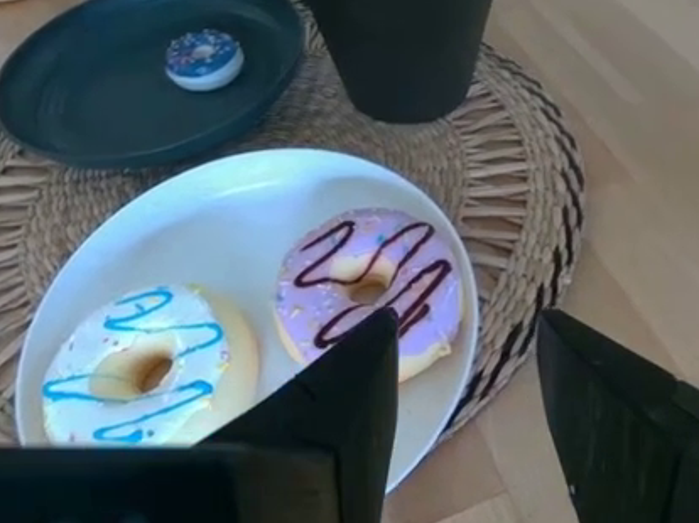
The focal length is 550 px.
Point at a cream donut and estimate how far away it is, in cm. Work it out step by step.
Location: (149, 382)
Edge pixels: (51, 365), (257, 365)
Apparent size = 257 - 51 = 206 px
Real size ≈ 8.0 cm
Depth = focal length × real size / apparent size = 550 × 8.0 / 206 = 21.4 cm
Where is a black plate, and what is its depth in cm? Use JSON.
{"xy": [90, 107], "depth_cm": 35.0}
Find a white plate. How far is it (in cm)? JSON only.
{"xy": [206, 231], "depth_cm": 29.0}
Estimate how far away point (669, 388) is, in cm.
7.2
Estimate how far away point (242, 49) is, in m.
0.38
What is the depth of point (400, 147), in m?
0.33
